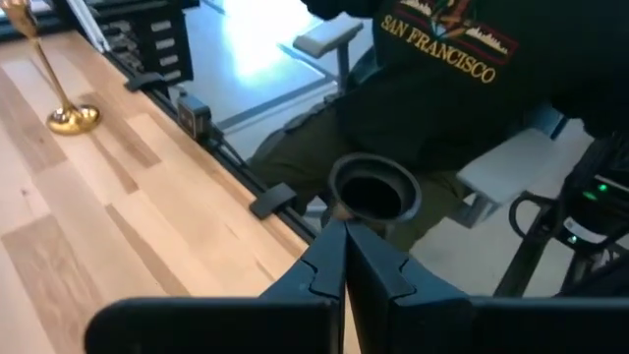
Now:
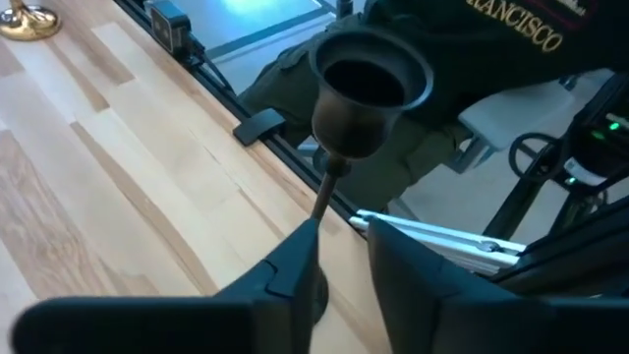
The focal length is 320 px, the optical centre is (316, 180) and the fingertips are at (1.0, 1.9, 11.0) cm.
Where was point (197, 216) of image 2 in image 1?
[217, 290]
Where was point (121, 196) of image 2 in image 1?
[148, 273]
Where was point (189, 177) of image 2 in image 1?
[209, 252]
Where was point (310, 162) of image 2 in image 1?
[318, 229]
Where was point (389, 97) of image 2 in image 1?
[389, 205]
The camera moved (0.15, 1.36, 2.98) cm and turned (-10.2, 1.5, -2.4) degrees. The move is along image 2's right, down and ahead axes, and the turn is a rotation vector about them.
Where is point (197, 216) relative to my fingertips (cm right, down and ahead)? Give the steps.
Same point in image 1: (217, 290)
Lens distortion: small
Without the rotation = (217, 290) rotated by (10.2, -1.5, 2.4) degrees = (209, 226)
Shift in x = 209 - 197 = 12 px
Pixels from centre = 209 - 316 = -107 px
Depth = (focal length · move right - pixels from centre · move ahead) / shift = (320 · 0.15 - (-107) · 2.98) / 12 = (48 - (-318.86)) / 12 = 366.86 / 12 = 30.6 cm
Right of the camera = (x - centre x) · depth / focal length = (197 - 316) · 30.6 / 320 = -11.4 cm
Down from the camera = (y - centre y) · depth / focal length = (216 - 180) · 30.6 / 320 = 3.4 cm
From the fingertips = (right, down, depth) - fingertips = (-11.4, 3.4, 30.6) - (1.0, 1.9, 11.0) = (-12.4, 1.5, 19.6) cm
Would closing now pinch that exact spot? no
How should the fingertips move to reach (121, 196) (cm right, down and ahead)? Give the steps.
Same point in image 1: (148, 273)
Lens distortion: small
Without the rotation = (148, 273) rotated by (10.2, -1.5, 2.4) degrees = (140, 207)
Shift in x = 140 - 121 = 19 px
Pixels from centre = 140 - 316 = -176 px
Depth = (focal length · move right - pixels from centre · move ahead) / shift = (320 · 0.15 - (-176) · 2.98) / 19 = (48 - (-524.48)) / 19 = 572.48 / 19 = 30.1 cm
Right of the camera ≈ -18.6 cm
Down from the camera ≈ 1.5 cm
From the fingertips = (right, down, depth) - fingertips = (-18.6, 1.5, 30.1) - (1.0, 1.9, 11.0) = (-19.6, -0.4, 19.1) cm
Would closing now pinch that exact spot? no
